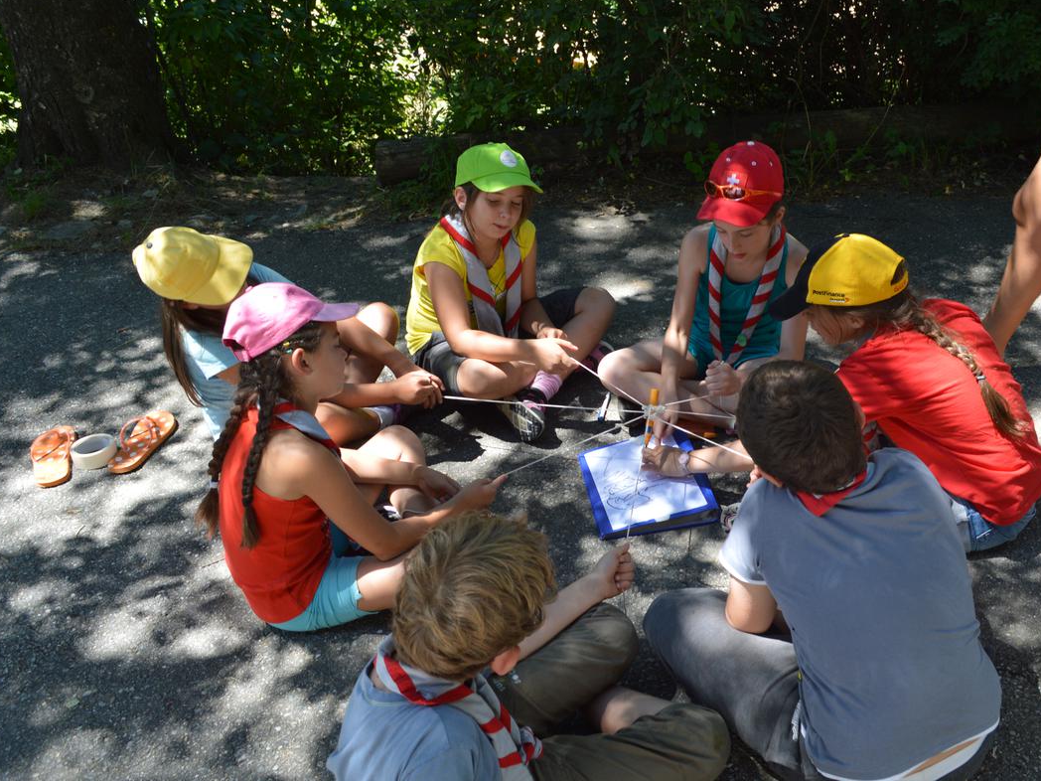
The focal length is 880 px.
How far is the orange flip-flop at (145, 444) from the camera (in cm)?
347.3
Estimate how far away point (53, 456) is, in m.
3.40
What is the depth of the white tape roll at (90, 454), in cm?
338.9
